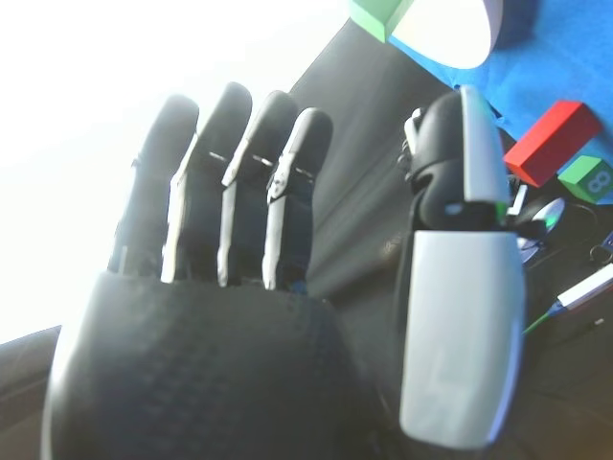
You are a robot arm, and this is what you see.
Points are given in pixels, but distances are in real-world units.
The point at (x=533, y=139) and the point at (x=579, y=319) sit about 0.42 m from each other.
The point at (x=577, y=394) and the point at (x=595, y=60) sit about 0.55 m from each other.
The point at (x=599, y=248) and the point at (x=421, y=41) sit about 0.43 m from each other.
